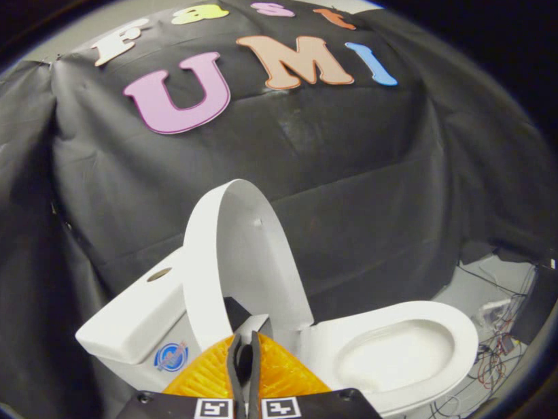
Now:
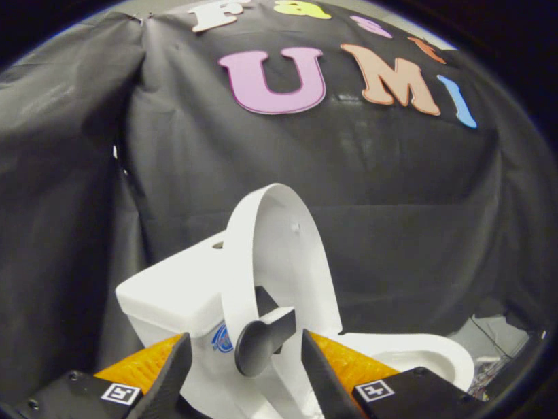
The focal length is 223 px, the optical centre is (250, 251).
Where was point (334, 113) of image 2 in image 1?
[244, 111]
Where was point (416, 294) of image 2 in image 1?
[388, 262]
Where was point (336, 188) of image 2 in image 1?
[266, 185]
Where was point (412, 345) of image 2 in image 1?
[393, 318]
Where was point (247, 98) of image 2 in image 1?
[157, 121]
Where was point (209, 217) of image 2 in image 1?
[156, 247]
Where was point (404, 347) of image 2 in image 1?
[383, 322]
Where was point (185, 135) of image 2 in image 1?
[110, 174]
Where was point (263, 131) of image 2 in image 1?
[180, 150]
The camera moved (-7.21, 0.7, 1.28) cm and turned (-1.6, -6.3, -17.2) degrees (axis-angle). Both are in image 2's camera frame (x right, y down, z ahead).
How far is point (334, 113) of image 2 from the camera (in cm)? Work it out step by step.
Same point in image 1: (244, 111)
Lens distortion: too large to triangulate
Depth ≈ 51.3 cm
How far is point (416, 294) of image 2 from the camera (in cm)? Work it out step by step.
Same point in image 1: (388, 262)
Lens distortion: too large to triangulate
Depth ≈ 70.9 cm
